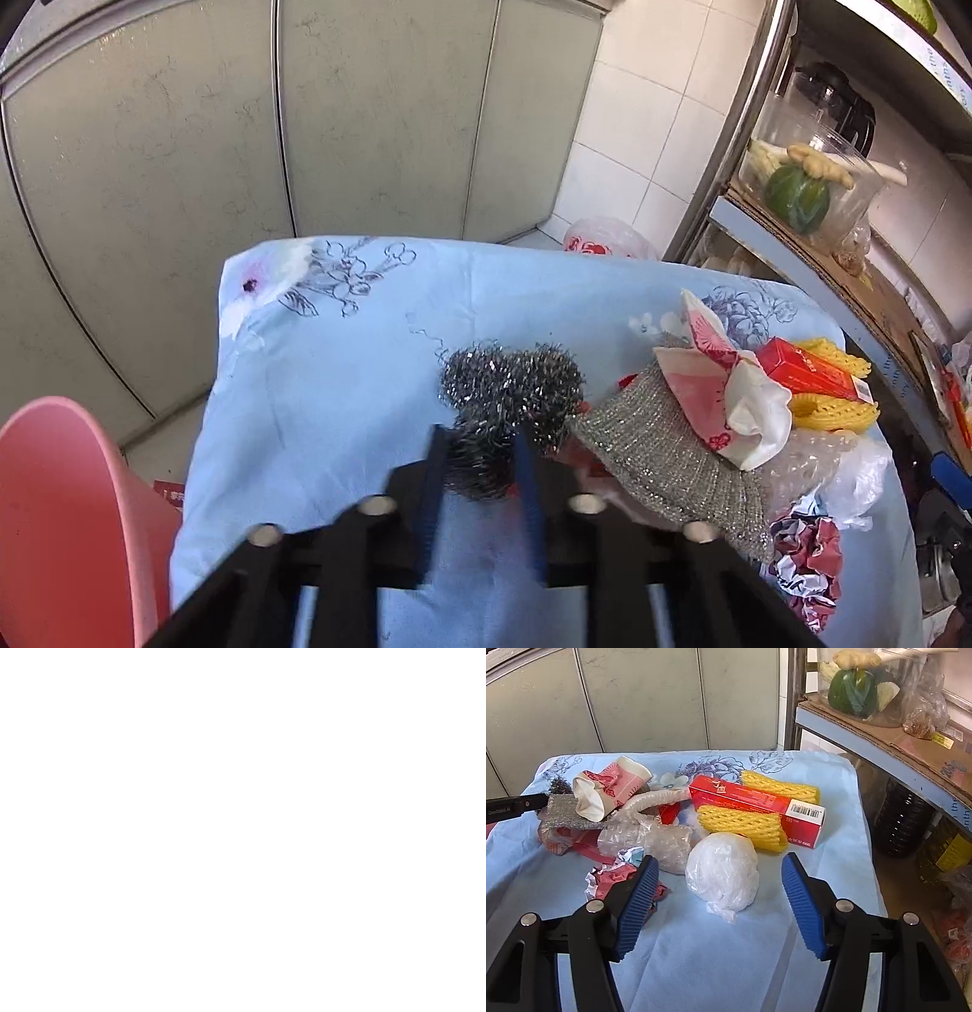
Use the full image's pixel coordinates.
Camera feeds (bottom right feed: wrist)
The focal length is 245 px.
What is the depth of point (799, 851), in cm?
22.1
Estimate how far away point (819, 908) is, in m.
0.074
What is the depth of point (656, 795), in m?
0.243
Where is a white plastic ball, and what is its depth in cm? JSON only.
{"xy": [723, 875], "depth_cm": 16.2}
